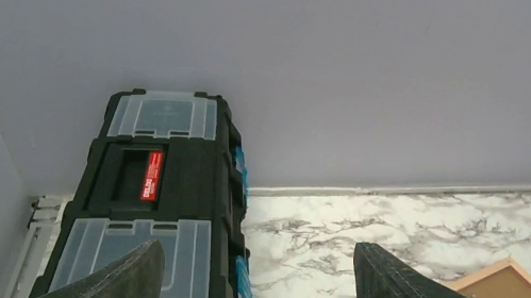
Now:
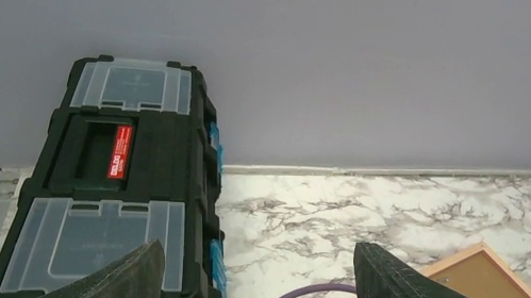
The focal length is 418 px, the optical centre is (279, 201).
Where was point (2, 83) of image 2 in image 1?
[47, 118]
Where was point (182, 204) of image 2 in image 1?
[208, 222]
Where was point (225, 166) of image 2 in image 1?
[250, 188]
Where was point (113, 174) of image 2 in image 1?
[145, 196]
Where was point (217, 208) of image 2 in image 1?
[243, 228]
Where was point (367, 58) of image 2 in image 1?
[384, 80]
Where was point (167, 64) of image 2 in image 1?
[195, 94]
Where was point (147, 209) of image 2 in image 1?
[176, 227]
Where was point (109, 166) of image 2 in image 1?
[141, 189]
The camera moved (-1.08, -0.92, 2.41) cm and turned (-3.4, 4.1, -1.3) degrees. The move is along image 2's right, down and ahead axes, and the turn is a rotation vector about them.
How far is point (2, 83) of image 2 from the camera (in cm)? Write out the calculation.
Same point in image 1: (47, 118)
Lens distortion: small
Corrected for the turn = (47, 118) rotated by (3.4, -4.1, 1.3) degrees = (5, 82)
Disparity in x = 5 - 2 = 3 px, too small to triangulate
Depth by eye ≈ 58.7 cm
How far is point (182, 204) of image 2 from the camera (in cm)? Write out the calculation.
Same point in image 1: (208, 222)
Lens distortion: small
Corrected for the turn = (208, 222) rotated by (3.4, -4.1, 1.3) degrees = (177, 195)
Disparity in y = 195 - 204 = -9 px, too small to triangulate
Depth by eye ≈ 41.8 cm
